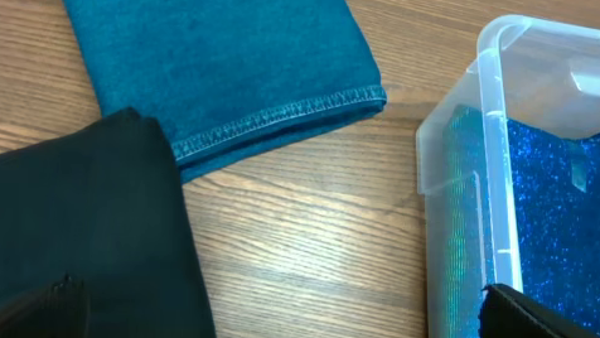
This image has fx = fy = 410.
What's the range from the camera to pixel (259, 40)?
Roughly 320 millimetres.
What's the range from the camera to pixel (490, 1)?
Roughly 448 millimetres.
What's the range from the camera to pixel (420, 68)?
Roughly 406 millimetres.
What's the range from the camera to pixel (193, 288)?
Roughly 270 millimetres.
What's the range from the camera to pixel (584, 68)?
Roughly 315 millimetres.
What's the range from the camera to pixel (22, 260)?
Roughly 252 millimetres.
